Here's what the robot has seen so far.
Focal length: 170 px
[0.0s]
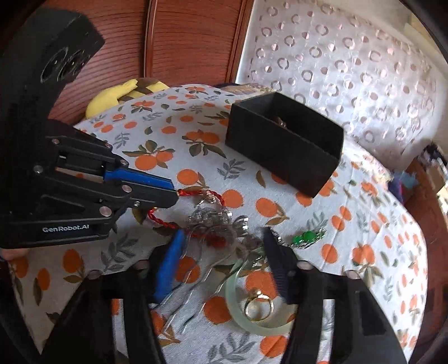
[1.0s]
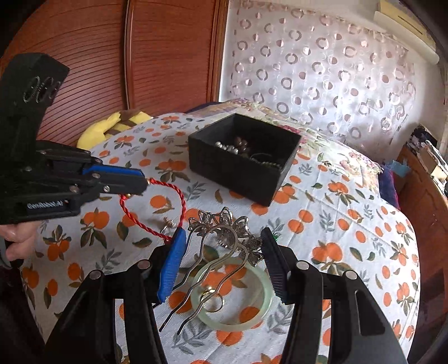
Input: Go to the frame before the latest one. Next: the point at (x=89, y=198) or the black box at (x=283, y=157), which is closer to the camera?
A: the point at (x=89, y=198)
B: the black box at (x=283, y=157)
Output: A
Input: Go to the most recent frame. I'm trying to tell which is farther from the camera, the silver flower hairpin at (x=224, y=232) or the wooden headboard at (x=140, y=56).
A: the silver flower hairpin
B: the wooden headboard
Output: B
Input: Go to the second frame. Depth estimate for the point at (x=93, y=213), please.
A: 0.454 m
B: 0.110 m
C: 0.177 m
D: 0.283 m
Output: C
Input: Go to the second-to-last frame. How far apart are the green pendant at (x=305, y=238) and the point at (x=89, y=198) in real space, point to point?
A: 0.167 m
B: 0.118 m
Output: A
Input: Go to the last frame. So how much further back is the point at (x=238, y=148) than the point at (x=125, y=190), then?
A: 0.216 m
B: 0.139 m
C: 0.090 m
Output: B
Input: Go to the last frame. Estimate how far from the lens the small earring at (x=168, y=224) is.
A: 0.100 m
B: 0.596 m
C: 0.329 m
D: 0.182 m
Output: D
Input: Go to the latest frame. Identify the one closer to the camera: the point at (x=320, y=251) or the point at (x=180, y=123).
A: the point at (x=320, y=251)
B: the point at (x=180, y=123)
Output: A
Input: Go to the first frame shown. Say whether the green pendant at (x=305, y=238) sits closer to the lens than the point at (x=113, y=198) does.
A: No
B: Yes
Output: A
